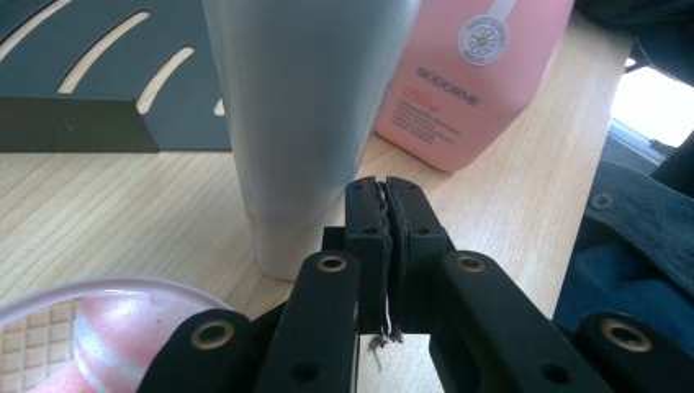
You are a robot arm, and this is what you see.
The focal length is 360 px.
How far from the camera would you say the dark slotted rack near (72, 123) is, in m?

0.157

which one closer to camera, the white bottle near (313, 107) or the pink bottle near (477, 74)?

white bottle

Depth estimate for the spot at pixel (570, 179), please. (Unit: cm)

22.5

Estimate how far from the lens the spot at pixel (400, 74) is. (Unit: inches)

6.4

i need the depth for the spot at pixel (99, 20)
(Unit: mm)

215

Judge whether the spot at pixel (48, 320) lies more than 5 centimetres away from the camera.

Yes

